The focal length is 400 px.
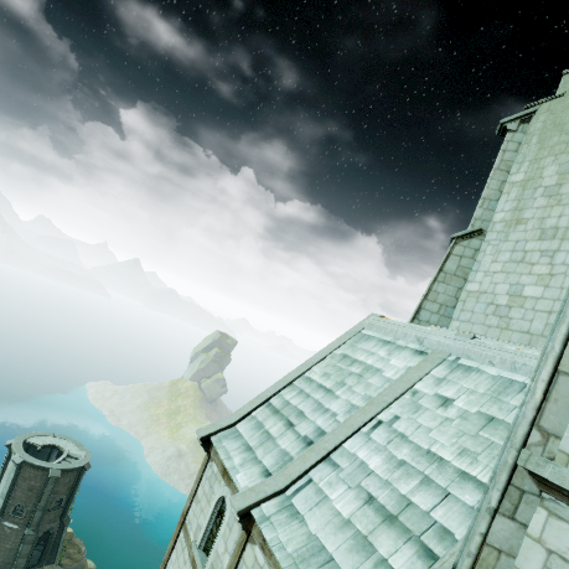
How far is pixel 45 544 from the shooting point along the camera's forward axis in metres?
32.8

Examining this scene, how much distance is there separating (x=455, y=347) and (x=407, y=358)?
1351 mm

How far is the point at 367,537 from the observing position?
7.06 m

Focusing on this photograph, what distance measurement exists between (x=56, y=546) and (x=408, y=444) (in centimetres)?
4031

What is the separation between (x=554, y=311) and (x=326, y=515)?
8165mm

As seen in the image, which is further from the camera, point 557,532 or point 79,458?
point 79,458

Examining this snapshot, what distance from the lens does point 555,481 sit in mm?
4148

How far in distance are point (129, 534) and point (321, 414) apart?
6272cm

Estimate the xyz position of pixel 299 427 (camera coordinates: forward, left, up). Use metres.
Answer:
(10.94, -0.40, -4.09)

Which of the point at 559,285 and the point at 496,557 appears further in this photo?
the point at 559,285

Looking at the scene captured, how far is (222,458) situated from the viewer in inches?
430

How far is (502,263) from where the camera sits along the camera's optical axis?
13143 millimetres

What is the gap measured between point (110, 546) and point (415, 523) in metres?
65.3

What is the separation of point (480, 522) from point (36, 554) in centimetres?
4505

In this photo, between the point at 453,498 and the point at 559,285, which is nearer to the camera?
the point at 453,498

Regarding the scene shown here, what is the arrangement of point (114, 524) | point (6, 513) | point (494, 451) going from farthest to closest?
point (114, 524), point (6, 513), point (494, 451)

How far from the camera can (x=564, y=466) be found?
170 inches

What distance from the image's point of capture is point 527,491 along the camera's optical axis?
174 inches

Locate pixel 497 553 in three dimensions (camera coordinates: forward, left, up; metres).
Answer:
(4.36, -2.40, -3.05)

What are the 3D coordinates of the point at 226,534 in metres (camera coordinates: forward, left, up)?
(9.77, 1.54, -6.63)

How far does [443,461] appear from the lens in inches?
309

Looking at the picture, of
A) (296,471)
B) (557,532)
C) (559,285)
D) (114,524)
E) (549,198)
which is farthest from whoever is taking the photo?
(114,524)

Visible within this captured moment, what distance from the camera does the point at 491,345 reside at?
10.2m
